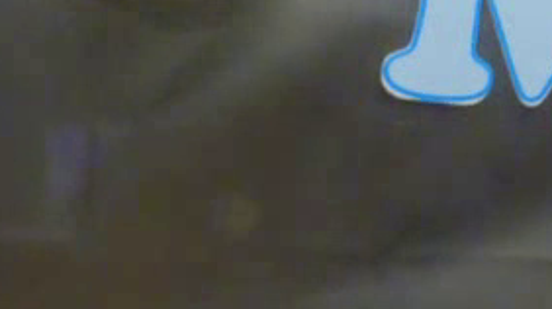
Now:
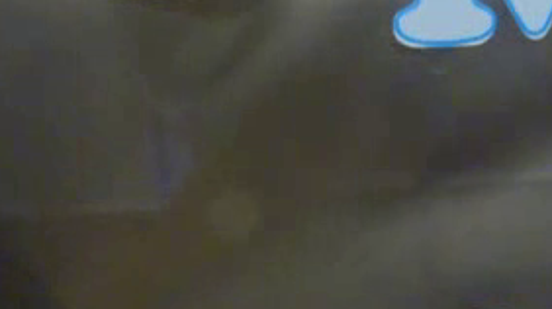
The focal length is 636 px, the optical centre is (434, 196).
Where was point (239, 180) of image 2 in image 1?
[179, 218]
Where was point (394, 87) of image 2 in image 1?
[367, 137]
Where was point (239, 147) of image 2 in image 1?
[185, 180]
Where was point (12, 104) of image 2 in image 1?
out of view
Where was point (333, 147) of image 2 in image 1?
[291, 194]
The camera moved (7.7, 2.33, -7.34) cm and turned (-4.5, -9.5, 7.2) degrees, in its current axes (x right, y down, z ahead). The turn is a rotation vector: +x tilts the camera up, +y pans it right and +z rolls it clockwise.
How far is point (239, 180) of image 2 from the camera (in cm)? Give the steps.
In image 1: (179, 218)
Lens distortion: too large to triangulate
Depth ≈ 74.6 cm
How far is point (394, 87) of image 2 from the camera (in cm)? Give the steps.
In image 1: (367, 137)
Lens distortion: too large to triangulate
Depth ≈ 74.6 cm
